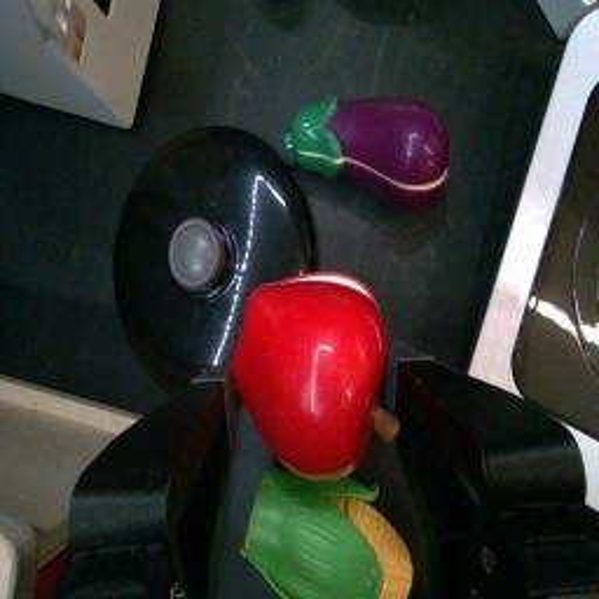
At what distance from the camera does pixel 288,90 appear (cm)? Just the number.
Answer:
17.7
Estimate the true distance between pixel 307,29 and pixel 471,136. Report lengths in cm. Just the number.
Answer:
8.7
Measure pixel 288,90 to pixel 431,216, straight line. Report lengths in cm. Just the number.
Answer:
8.2
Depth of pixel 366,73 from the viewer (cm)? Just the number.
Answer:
17.3
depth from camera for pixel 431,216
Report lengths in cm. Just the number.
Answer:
16.8
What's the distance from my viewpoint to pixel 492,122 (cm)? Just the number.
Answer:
16.6
